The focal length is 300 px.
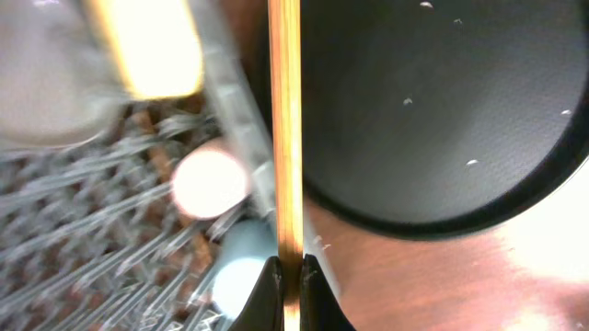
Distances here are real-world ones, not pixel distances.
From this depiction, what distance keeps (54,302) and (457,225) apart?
1.728 feet

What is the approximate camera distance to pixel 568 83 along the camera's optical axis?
0.30 metres

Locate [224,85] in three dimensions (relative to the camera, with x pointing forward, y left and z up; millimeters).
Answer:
(278, 66, 75)

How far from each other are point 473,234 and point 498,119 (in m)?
0.13

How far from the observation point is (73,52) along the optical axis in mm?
306

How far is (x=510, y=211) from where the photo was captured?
319 mm

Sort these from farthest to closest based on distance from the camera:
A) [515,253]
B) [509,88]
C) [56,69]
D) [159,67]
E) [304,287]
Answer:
[515,253] > [509,88] > [56,69] > [159,67] > [304,287]

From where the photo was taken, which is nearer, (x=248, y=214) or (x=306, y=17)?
(x=306, y=17)

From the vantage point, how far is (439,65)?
31.4 centimetres

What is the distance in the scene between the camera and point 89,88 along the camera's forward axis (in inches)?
12.07

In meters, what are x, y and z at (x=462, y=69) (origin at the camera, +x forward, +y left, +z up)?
(0.312, -0.176, 0.102)

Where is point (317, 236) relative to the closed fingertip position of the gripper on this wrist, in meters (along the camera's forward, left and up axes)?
(0.270, -0.028, -0.053)

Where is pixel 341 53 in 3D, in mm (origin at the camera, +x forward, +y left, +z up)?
(323, -51, 122)

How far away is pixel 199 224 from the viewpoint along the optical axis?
360mm

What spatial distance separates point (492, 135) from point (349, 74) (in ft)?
0.55

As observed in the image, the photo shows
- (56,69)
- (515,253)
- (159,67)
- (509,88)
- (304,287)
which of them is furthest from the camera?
(515,253)

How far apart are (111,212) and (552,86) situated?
520 millimetres

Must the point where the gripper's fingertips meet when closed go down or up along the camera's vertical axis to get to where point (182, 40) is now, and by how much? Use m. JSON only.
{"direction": "up", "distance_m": 0.133}

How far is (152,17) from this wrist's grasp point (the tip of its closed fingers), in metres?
0.22

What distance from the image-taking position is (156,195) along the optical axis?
36.0cm

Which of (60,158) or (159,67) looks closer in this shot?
(159,67)

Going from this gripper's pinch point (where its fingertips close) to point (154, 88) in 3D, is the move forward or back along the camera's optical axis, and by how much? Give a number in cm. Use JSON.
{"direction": "forward", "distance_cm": 15.5}

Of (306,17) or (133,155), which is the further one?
(133,155)

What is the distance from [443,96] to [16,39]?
0.42 m

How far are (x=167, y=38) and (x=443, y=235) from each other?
0.33 m

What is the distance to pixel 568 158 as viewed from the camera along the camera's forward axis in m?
0.30

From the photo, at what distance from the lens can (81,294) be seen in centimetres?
39.8
